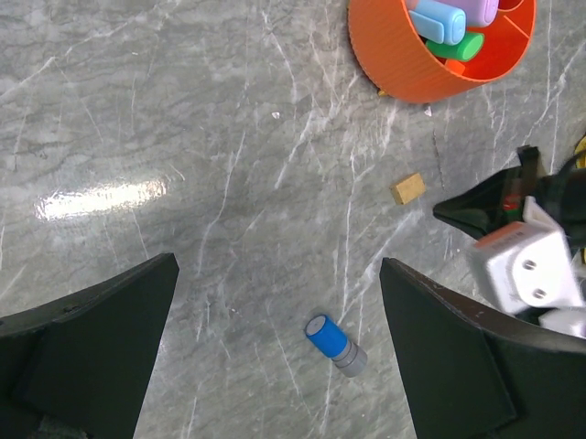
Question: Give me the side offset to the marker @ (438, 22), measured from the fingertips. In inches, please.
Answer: right: 4.1 in

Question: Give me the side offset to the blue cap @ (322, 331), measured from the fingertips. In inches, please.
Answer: right: 1.3 in

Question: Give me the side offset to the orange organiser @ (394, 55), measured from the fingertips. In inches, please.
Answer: right: 3.5 in

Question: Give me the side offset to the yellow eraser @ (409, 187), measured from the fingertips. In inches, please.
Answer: right: 4.9 in

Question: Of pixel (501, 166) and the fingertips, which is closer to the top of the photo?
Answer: pixel (501, 166)

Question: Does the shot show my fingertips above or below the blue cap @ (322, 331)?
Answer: above

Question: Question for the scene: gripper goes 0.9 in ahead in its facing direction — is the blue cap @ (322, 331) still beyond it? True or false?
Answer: true

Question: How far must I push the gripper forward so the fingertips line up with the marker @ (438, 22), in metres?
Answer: 0.178 m

